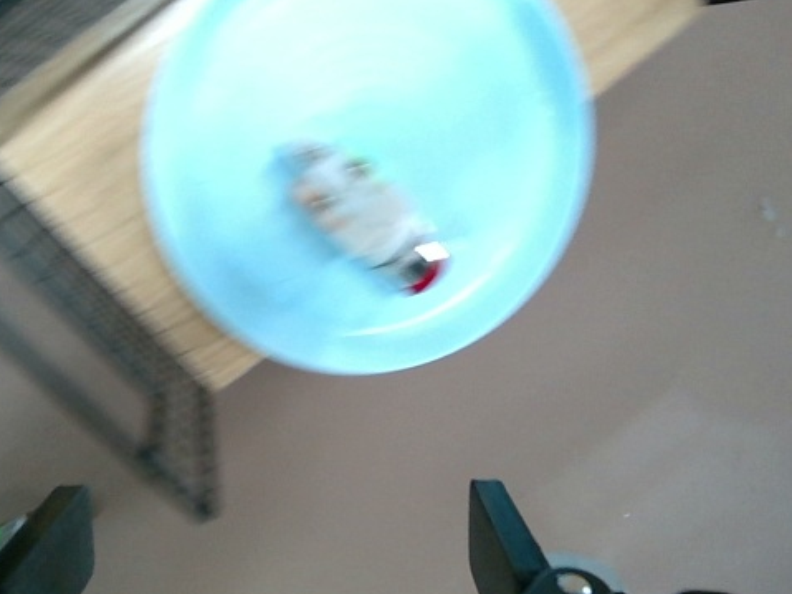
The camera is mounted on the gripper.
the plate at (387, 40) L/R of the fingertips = right
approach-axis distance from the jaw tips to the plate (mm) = 117
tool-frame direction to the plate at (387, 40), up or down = up
